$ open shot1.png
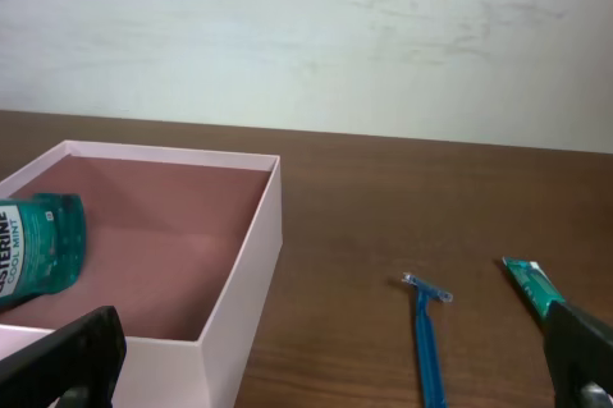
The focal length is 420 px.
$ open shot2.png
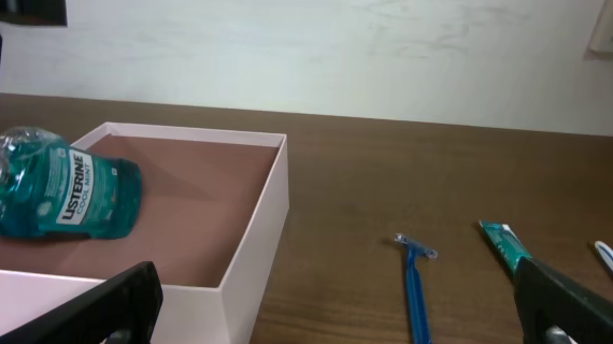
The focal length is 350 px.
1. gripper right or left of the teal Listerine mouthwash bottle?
Right.
